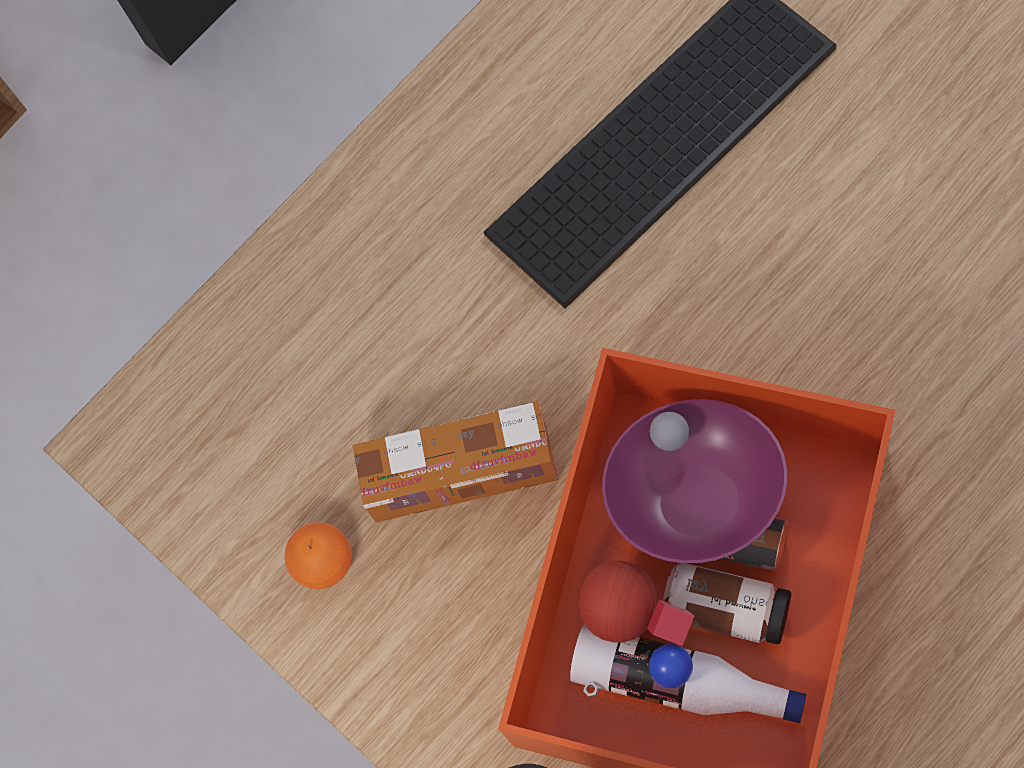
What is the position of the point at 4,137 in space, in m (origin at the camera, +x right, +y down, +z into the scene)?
(-0.900, -0.437, 3.258)

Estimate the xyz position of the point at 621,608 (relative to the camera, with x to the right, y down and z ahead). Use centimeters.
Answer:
(10.7, 21.8, 178.7)

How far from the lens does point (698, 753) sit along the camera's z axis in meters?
1.845

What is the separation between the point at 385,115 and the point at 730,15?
0.413 meters

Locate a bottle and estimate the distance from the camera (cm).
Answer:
(695,696), 181.0 cm

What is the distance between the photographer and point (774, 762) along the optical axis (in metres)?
1.832

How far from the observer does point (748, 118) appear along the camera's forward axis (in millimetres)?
2057

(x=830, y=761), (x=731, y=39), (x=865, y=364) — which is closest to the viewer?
(x=830, y=761)

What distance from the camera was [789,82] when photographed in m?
2.065

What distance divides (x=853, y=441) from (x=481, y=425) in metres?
0.390

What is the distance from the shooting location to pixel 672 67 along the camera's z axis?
2087mm

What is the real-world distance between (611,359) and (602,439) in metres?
0.116

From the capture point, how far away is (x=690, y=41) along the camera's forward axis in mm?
2098

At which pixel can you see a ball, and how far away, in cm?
(669, 431), 185.0 cm

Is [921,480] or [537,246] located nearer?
[921,480]

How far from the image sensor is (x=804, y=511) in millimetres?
1912

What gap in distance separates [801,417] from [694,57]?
459 mm

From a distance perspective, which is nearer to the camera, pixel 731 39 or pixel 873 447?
pixel 873 447

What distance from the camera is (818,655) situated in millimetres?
1861
